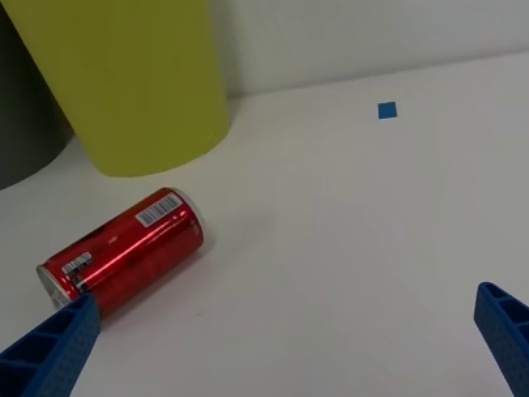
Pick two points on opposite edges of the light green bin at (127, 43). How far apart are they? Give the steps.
Physical span ≈ 16.6 cm
Edge pixels: (41, 71), (212, 29)
Span in the image = √((212 - 41)² + (71 - 29)²) = 176 px
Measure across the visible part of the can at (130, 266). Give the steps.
Physical span ≈ 5.1 cm
Edge pixels: (104, 225), (145, 290)
Span in the image = √((145 - 104)² + (290 - 225)²) = 77 px
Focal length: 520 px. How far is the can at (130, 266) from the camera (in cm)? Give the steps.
Distance = focal length × physical span / span in the image = 520 × 5.1 / 77 = 34.4 cm
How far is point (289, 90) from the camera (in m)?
0.639
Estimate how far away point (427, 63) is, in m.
0.619
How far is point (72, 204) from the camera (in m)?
0.492
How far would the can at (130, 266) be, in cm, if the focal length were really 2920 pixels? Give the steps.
Distance = focal length × physical span / span in the image = 2920 × 5.1 / 77 = 193.4 cm
